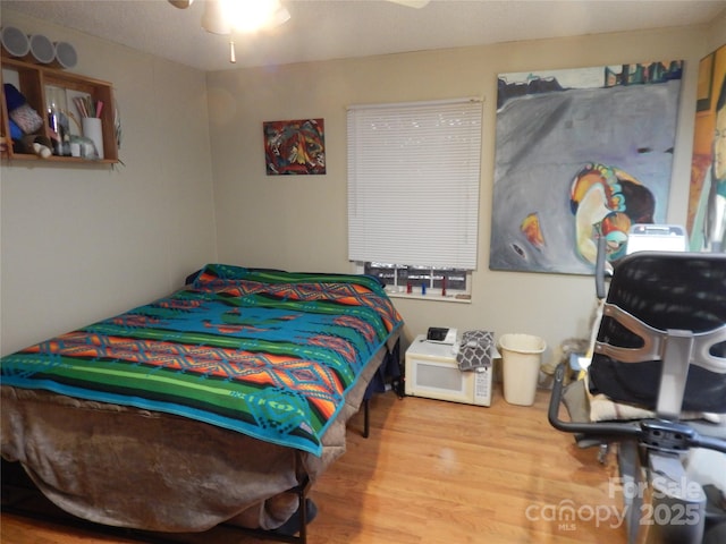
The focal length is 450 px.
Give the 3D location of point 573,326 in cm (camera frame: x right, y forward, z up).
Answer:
(147, 315, -38)

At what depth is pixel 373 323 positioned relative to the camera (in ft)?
8.95

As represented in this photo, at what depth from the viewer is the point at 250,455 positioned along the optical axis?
1690mm

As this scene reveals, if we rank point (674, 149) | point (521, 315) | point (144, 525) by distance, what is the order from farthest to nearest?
point (521, 315)
point (674, 149)
point (144, 525)

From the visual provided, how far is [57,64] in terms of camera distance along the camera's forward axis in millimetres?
2426

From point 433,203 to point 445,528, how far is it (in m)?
2.12

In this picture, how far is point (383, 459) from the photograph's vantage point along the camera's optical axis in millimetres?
2484

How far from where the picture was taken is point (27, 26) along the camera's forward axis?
2391 mm

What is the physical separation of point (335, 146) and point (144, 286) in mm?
1725

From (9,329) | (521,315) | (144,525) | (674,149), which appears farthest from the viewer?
(521,315)

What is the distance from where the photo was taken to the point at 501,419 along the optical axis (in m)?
2.88

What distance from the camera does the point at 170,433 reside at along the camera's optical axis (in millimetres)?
1744

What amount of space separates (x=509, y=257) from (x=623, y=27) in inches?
60.6

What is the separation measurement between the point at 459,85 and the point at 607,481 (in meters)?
2.56

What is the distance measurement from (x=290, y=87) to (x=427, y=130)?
1.13m

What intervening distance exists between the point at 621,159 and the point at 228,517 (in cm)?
294

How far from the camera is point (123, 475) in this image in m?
1.82

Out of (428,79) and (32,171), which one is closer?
(32,171)

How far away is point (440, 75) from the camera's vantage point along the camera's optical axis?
124 inches

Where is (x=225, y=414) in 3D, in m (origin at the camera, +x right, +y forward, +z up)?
(-0.51, 1.66, -0.52)

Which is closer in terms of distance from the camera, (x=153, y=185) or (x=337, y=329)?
(x=337, y=329)

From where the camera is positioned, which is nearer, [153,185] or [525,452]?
[525,452]

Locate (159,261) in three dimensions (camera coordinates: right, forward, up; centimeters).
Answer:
(-149, 330, 8)
